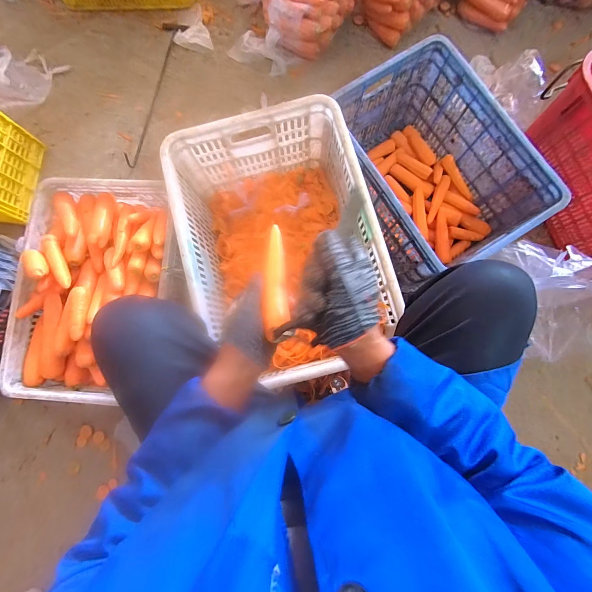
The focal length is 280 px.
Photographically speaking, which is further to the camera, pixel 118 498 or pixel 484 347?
pixel 484 347

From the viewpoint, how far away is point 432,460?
242 mm

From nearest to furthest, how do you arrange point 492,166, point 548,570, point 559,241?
point 548,570 → point 492,166 → point 559,241

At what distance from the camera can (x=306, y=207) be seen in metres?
0.82

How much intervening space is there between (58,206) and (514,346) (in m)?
1.00

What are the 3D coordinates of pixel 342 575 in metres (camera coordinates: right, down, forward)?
(0.027, 0.160, 0.161)

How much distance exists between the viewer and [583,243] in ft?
2.71

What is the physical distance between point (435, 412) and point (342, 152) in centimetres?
58.9

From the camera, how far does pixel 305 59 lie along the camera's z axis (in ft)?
3.41

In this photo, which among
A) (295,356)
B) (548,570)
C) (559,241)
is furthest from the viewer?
(559,241)

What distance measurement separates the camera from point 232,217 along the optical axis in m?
0.84

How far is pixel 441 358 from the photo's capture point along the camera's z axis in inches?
16.43

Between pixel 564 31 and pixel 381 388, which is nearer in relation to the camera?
pixel 381 388

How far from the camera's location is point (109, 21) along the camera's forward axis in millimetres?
1137

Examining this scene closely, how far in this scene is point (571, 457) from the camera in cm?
81.3

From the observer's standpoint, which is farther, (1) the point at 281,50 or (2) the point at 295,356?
(1) the point at 281,50

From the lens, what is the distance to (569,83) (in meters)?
0.75

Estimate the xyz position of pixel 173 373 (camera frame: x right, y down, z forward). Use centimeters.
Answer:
(-18.4, 11.6, 42.1)

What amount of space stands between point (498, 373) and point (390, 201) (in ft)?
1.43

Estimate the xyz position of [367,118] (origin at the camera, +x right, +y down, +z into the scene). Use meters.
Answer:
(0.220, -0.545, 0.866)

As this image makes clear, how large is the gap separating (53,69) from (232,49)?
2.288 feet

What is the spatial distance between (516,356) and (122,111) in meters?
1.40

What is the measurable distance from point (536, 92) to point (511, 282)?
94.6cm
